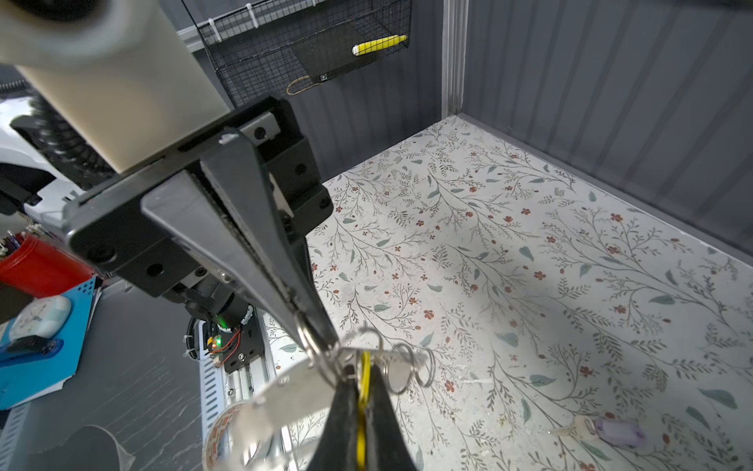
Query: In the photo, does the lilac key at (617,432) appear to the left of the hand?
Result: nope
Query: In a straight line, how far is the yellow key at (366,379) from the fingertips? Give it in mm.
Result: 17 mm
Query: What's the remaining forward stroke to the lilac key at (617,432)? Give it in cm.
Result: 12.1 cm
